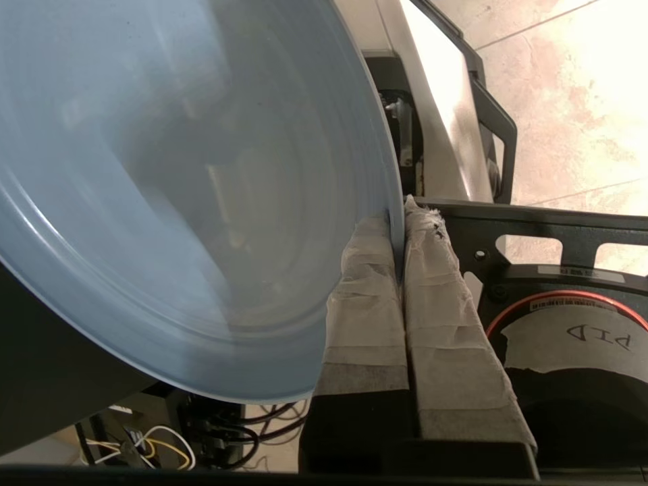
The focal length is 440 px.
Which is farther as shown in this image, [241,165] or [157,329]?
[157,329]

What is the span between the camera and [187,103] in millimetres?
171

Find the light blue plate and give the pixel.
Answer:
(143, 196)

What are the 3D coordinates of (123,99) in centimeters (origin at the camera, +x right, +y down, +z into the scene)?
(-7.9, -5.7, 17.9)

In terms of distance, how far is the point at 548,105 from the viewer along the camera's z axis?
779 mm

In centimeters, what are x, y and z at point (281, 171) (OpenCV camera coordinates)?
(-1.6, -2.7, 16.5)

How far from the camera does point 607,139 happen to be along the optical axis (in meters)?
0.766

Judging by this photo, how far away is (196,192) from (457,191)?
542 millimetres

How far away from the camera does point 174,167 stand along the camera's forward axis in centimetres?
19.0

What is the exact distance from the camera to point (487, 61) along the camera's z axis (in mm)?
784

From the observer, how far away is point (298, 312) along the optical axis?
18.4 cm

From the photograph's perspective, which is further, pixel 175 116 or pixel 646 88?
pixel 646 88

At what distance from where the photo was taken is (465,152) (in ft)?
2.108

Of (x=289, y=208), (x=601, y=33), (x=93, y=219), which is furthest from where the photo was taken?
(x=601, y=33)

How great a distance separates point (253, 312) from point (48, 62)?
0.413 feet

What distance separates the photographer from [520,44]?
29.50 inches

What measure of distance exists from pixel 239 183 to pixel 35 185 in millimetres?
92

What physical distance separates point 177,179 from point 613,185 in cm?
87.6
